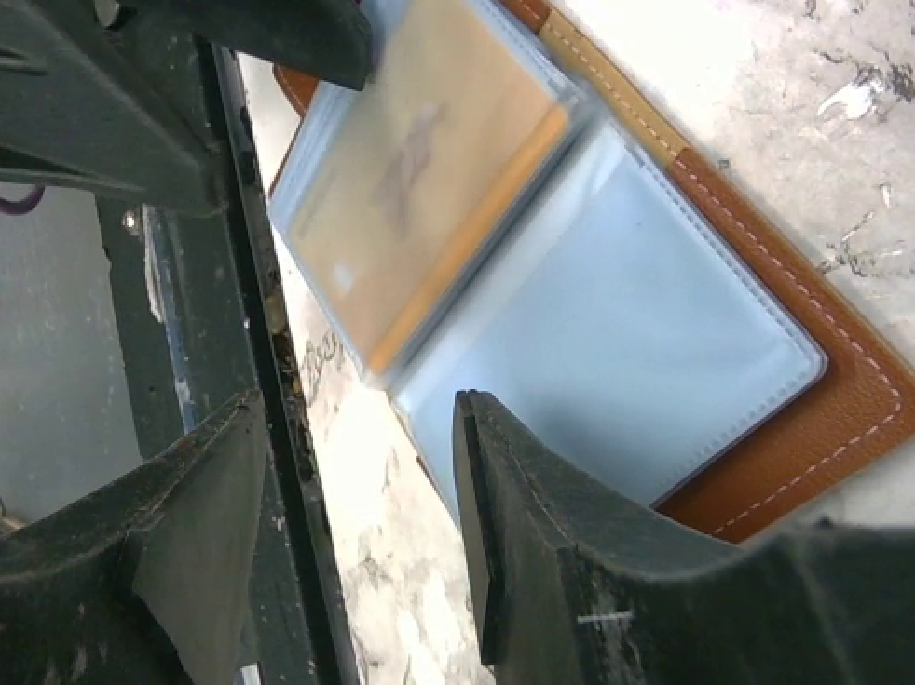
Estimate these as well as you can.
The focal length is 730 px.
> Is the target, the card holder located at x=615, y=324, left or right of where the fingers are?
The card holder located at x=615, y=324? right.
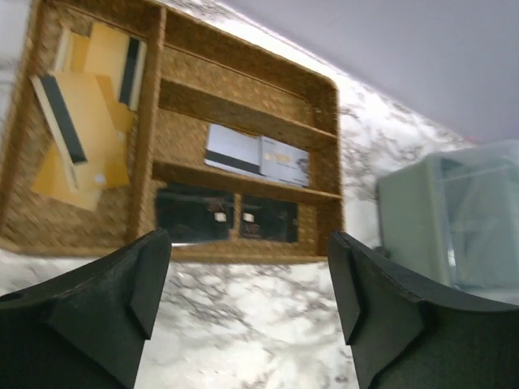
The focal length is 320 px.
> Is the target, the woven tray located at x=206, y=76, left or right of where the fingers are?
The woven tray located at x=206, y=76? left.
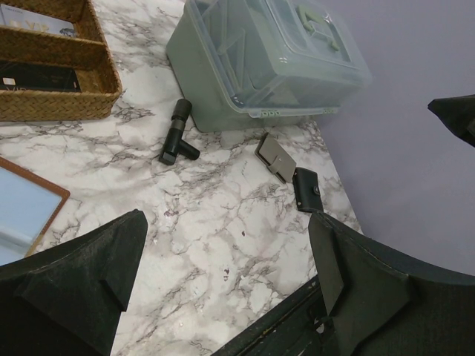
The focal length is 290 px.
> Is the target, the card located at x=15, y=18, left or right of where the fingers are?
The card located at x=15, y=18? left.
